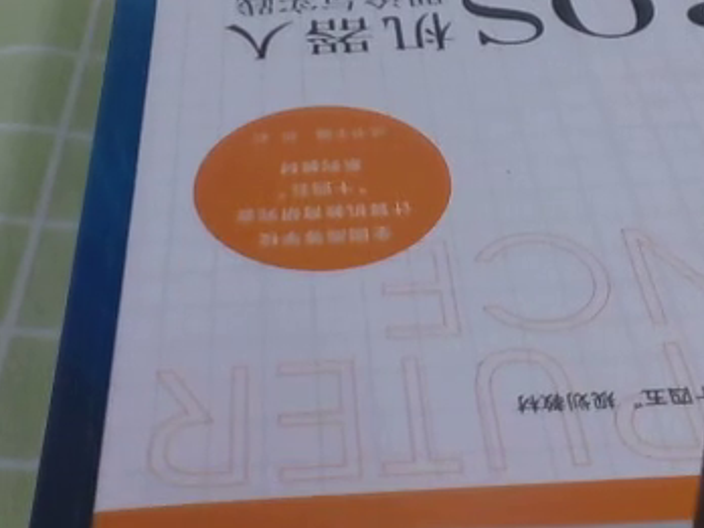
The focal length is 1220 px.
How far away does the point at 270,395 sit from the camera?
8.03 inches

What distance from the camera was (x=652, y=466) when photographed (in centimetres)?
19.2

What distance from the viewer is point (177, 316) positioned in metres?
0.22

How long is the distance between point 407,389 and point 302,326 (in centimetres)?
2.3

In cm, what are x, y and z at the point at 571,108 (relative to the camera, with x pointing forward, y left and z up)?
(25.9, -4.7, 3.3)

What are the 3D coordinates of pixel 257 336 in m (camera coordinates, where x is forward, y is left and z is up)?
(0.213, 0.016, -0.013)

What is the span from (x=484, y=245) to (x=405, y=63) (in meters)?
0.06

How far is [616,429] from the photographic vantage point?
0.647 ft

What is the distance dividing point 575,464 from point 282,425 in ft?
0.15

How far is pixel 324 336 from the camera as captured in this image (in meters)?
0.21

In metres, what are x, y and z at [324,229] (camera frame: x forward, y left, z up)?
(0.233, 0.005, 0.007)

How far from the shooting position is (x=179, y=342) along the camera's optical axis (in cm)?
21.3

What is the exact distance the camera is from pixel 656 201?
237 millimetres

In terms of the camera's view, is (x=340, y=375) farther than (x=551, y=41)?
No

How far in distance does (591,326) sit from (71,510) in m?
0.09

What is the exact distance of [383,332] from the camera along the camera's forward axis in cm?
21.3

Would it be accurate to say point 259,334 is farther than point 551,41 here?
No

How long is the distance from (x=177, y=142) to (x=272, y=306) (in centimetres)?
5.4

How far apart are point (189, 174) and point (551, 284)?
0.08m

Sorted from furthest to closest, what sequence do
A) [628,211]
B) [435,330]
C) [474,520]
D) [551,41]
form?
1. [551,41]
2. [628,211]
3. [435,330]
4. [474,520]

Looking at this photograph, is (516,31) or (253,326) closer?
(253,326)

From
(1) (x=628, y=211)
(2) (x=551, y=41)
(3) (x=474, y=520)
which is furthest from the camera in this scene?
(2) (x=551, y=41)

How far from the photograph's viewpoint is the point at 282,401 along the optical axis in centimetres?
20.3
